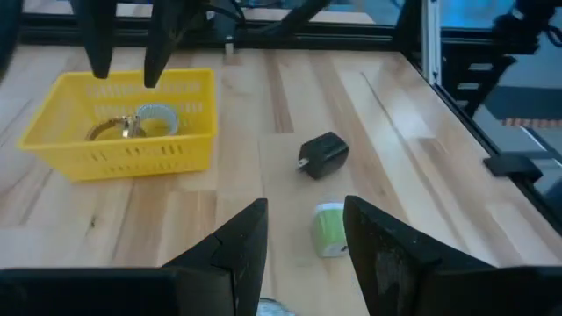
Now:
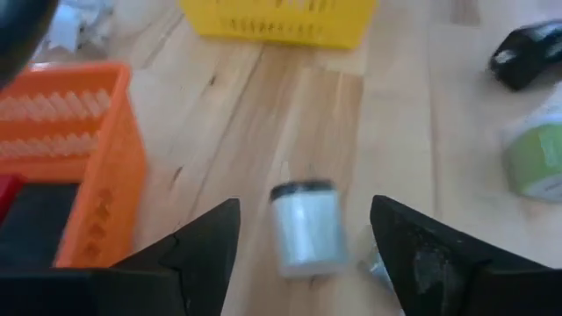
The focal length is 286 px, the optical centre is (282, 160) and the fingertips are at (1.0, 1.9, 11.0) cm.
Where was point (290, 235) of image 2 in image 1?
out of view
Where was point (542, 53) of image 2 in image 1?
[320, 158]
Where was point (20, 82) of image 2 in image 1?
out of view
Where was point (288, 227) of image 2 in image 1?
out of view
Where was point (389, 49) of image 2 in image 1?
[233, 163]
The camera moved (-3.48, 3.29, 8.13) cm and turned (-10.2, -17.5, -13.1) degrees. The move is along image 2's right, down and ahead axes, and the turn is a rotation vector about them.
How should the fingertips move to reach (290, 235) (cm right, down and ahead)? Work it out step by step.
In image 1: out of view, so can't triangulate
Depth ≈ 11.0 cm
Right of the camera = (x − centre x) × depth ÷ focal length = (290 − 282) × 11.0 ÷ 286 = 0.3 cm
Down from the camera = (y − centre y) × depth ÷ focal length = (235 − 160) × 11.0 ÷ 286 = 2.9 cm
Offset = (right, down, depth) − fingertips = (0.3, 2.9, 11.0) − (1.0, 1.9, 11.0) = (-0.7, 1.0, 0.0) cm
Would closing now pinch that exact spot? yes
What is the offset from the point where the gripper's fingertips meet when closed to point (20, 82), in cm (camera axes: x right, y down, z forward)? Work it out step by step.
In image 1: out of view, so can't triangulate
Depth ≈ 12.3 cm
Right of the camera ≈ -11.5 cm
Down from the camera ≈ -3.4 cm
Offset = (right, down, depth) − fingertips = (-11.5, -3.4, 12.3) − (1.0, 1.9, 11.0) = (-12.5, -5.3, 1.3) cm
Would closing now pinch that exact spot? no
